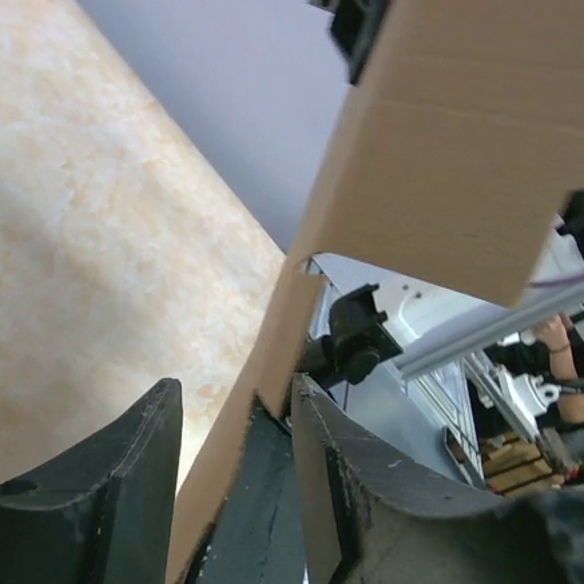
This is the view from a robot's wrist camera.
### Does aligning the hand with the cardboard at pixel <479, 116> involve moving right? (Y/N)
Y

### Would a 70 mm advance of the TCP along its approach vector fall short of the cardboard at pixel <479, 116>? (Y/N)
N

